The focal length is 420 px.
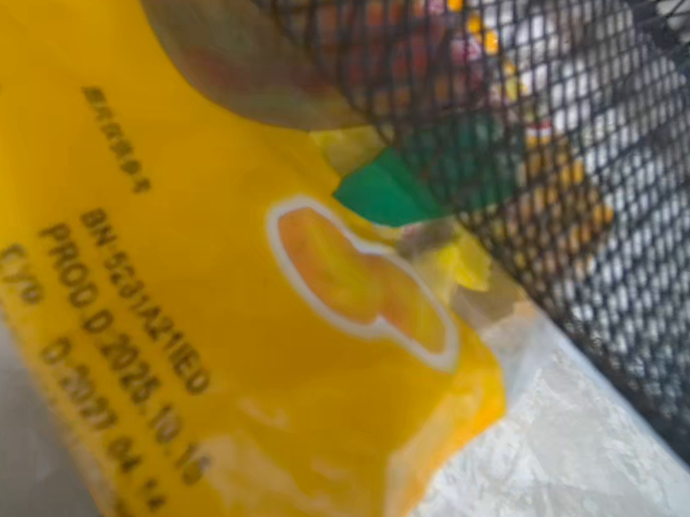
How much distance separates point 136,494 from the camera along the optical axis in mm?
51

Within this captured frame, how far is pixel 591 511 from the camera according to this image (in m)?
0.219

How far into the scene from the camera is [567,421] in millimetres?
228

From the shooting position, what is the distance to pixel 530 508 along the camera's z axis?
0.193 metres

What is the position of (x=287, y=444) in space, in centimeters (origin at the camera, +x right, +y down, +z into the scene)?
(-0.9, 2.4, 6.1)

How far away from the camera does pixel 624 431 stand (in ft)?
0.848

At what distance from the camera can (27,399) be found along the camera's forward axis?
8.3 cm

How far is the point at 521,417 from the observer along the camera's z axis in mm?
205

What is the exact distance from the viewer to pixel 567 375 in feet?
0.787

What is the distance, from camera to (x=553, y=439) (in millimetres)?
217
